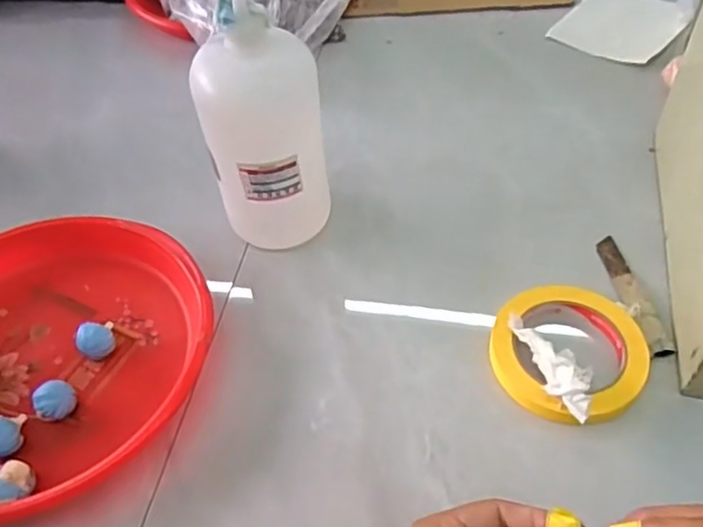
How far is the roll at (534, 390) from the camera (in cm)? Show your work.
Edge pixels: (488, 353), (650, 354)
Real size: about 12.0 cm
Apparent size = sqrt((650 - 488)^2 + (354 - 353)^2) = 162 px
Focal length: about 650 px
Depth = focal length * real size / apparent size = 650 * 12.0 / 162 = 48.1 cm
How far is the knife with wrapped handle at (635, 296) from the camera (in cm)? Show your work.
Edge pixels: (600, 241), (669, 355)
Real size: about 10.6 cm
Apparent size = sqrt((669 - 600)^2 + (355 - 241)^2) = 133 px
Depth = focal length * real size / apparent size = 650 * 10.6 / 133 = 51.8 cm
